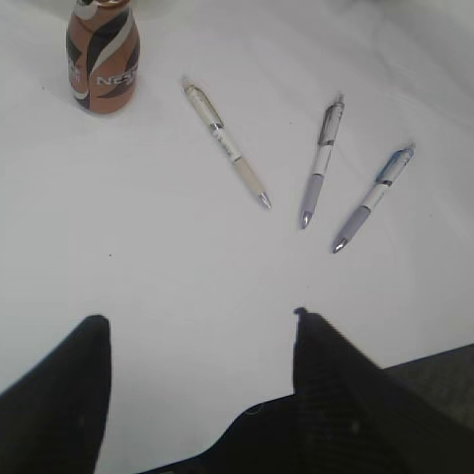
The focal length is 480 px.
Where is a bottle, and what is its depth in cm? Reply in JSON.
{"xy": [103, 37], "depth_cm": 34.4}
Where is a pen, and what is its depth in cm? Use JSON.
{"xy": [197, 98], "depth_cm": 46.0}
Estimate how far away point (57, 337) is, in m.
0.391
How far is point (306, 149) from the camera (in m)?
0.477
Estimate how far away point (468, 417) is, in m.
1.155
